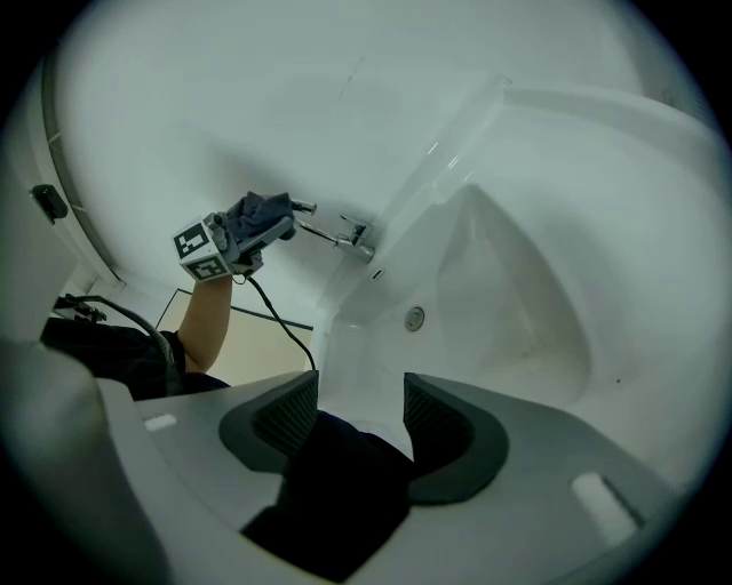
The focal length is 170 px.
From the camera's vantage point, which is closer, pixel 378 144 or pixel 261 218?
pixel 261 218

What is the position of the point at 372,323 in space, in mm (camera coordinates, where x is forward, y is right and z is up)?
(611, 41, -125)

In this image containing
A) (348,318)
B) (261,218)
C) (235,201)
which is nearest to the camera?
(261,218)

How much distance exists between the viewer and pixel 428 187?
32.0 cm

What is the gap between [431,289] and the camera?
1.346ft

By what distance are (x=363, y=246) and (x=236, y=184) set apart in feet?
1.348

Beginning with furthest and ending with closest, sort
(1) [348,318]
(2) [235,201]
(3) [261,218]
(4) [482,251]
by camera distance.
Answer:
(1) [348,318] > (2) [235,201] > (4) [482,251] > (3) [261,218]

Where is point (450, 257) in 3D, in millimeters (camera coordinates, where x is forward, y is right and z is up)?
(350, 196, 69)

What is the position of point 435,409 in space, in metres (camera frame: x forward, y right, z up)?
(0.061, 0.031, -0.051)

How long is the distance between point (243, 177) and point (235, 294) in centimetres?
72.0

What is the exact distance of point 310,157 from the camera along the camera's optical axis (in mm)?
331

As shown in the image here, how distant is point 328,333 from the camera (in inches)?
25.02

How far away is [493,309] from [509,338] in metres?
0.058

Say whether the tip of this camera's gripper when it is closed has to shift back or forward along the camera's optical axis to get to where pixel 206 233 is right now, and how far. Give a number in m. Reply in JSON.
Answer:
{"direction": "forward", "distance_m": 0.089}

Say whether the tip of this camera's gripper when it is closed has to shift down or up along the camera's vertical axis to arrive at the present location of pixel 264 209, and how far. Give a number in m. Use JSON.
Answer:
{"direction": "up", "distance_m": 0.171}

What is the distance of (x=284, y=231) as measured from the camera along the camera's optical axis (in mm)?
259

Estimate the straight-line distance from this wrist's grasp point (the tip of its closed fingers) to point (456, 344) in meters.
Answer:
0.284

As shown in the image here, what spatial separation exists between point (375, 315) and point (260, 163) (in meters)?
0.569

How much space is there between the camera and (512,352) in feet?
0.657

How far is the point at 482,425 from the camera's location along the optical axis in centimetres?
4.0

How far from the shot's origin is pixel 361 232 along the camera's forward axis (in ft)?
1.406

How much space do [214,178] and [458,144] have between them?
630mm

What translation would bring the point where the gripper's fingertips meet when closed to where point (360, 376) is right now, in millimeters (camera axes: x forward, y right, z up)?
(440, 7, -244)

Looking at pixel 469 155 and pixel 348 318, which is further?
pixel 348 318

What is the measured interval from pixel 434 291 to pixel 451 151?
314 mm

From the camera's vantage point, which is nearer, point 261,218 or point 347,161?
point 261,218

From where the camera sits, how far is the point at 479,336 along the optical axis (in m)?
0.264
